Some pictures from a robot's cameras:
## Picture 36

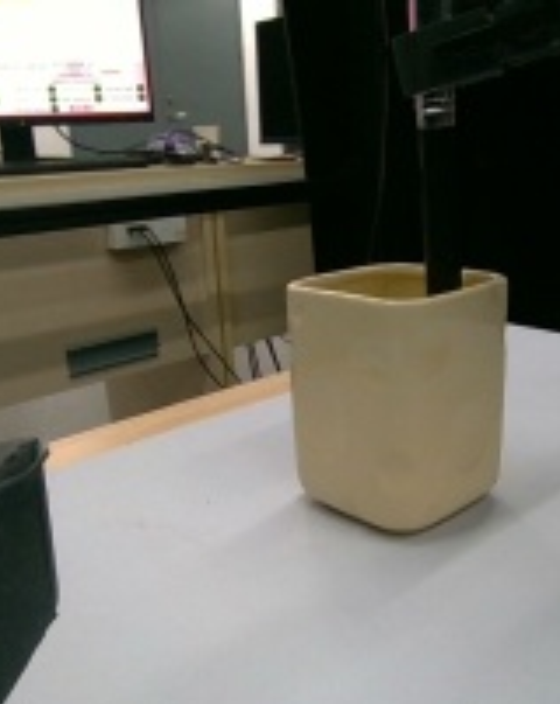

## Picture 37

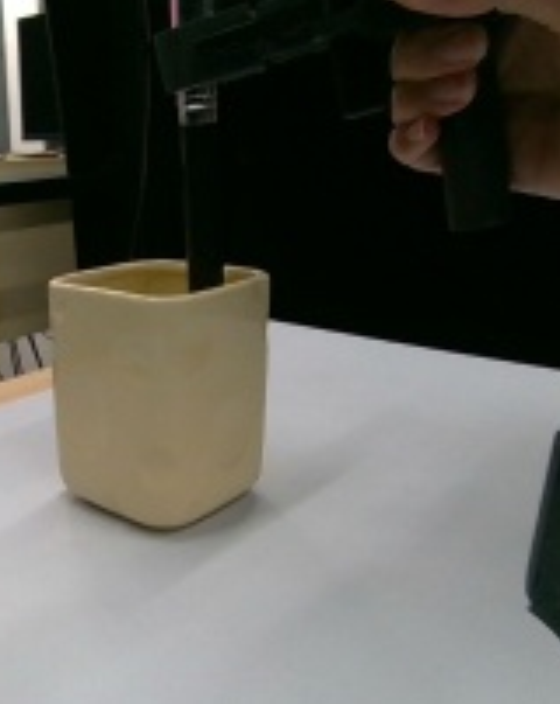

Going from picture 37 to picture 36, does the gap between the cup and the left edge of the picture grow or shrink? grow
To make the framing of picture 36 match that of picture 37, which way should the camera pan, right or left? right
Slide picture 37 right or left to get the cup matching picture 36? right
